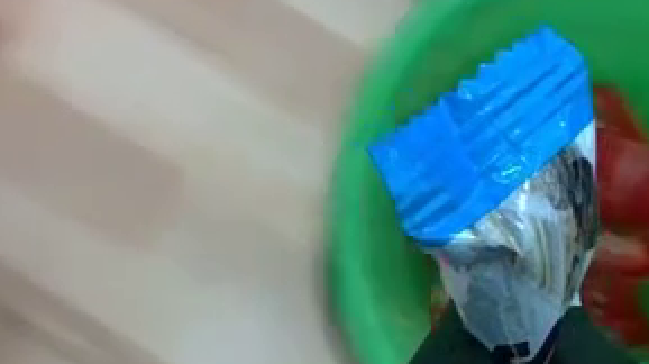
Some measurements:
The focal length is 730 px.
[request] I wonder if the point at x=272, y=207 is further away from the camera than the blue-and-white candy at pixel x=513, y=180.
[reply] Yes
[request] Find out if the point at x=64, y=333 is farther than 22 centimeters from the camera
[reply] Yes
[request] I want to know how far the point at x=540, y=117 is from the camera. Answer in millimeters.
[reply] 88 millimeters
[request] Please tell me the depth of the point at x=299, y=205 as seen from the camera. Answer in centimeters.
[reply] 33 centimeters
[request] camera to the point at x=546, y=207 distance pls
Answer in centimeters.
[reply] 9 centimeters
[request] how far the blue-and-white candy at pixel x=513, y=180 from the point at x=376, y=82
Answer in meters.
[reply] 0.12 meters
